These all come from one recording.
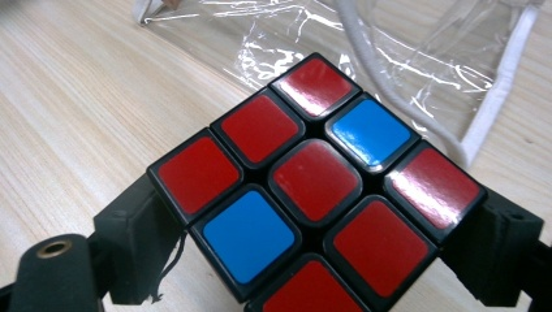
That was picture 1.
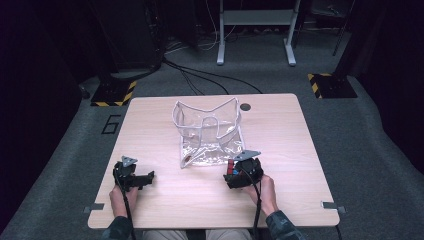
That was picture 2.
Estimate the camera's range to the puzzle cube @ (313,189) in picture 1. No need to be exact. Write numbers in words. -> six centimetres
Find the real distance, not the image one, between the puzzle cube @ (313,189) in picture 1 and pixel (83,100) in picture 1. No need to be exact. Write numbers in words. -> nineteen centimetres
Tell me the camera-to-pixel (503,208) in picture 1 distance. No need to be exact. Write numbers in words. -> six centimetres
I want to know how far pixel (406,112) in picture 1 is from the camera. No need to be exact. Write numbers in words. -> eighteen centimetres
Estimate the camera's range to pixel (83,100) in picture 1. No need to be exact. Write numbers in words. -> nineteen centimetres
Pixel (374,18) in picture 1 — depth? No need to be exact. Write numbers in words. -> twenty-two centimetres
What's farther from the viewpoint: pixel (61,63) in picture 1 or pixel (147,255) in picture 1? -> pixel (61,63) in picture 1
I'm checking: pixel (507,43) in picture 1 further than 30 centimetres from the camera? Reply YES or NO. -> NO
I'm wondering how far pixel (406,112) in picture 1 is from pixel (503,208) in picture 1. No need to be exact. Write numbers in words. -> thirteen centimetres
